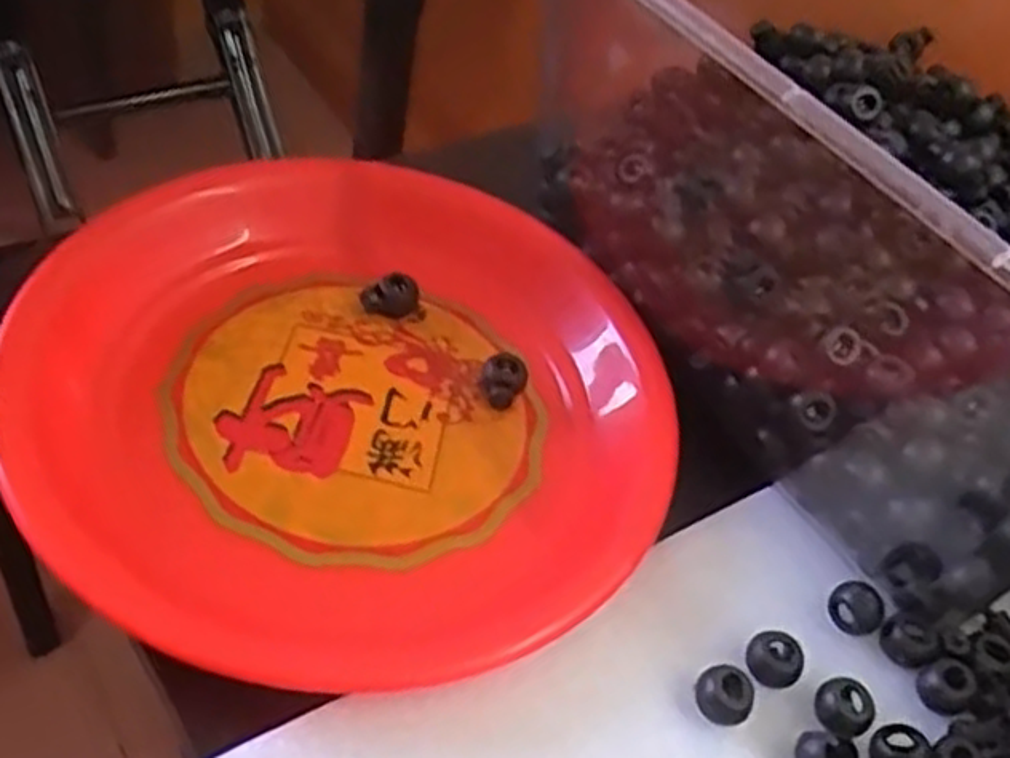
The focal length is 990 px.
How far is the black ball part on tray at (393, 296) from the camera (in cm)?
39.5
